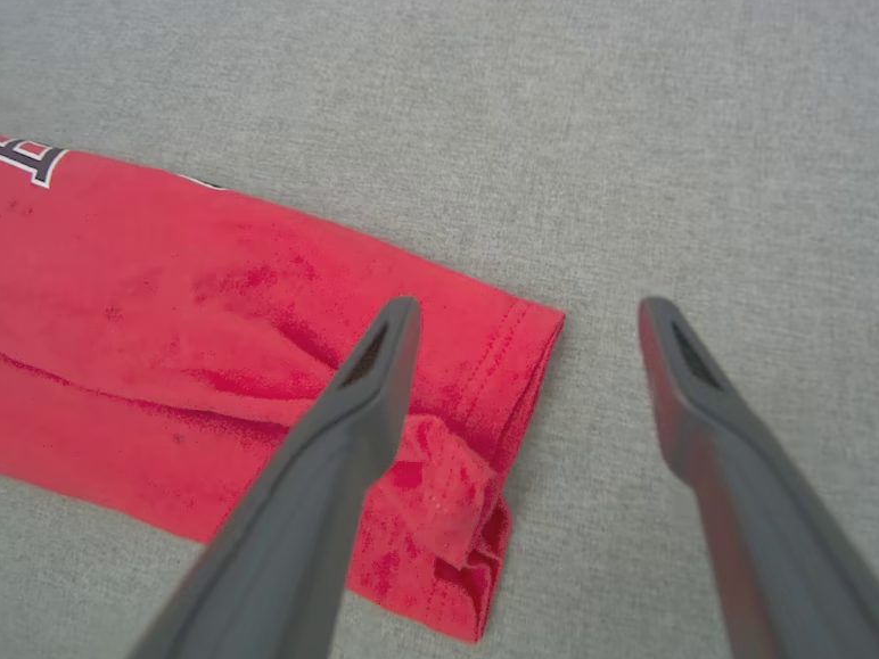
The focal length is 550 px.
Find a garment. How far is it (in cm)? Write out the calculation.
Position in the image: (139, 309)
Edges: (86, 500), (198, 182)
Apparent size = √((198 - 86)² + (500 - 182)²) = 337 px
Actual size ≈ 13.0 cm
Distance = focal length · actual size / apparent size = 550 · 13.0 / 337 = 21.2 cm
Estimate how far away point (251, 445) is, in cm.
19.3
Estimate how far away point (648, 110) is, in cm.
23.4
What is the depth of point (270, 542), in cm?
6.2
